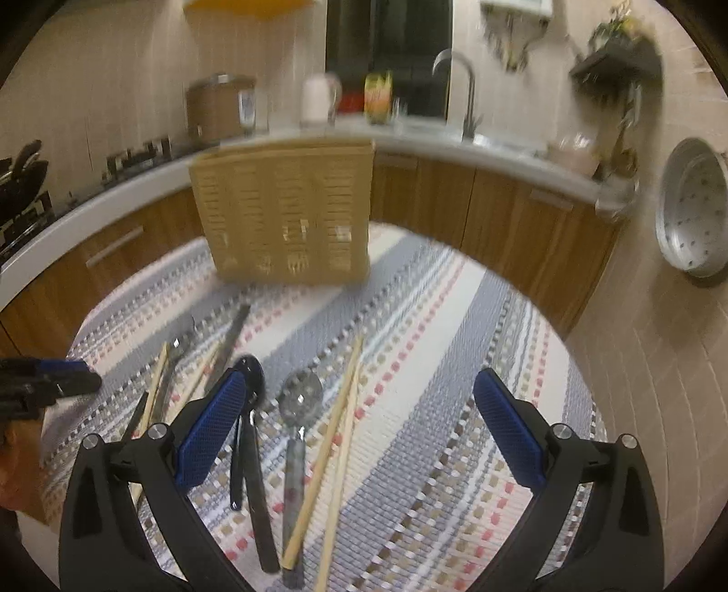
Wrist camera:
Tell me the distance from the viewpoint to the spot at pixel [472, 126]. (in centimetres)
Around 96.0 centimetres
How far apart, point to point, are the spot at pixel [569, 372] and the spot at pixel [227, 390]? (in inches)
Around 11.2 inches
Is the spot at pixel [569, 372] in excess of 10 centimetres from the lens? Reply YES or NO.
YES
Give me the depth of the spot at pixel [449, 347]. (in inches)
Around 9.6 inches
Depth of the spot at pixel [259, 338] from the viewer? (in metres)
Around 0.245 metres
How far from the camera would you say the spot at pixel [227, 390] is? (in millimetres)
Around 90 millimetres
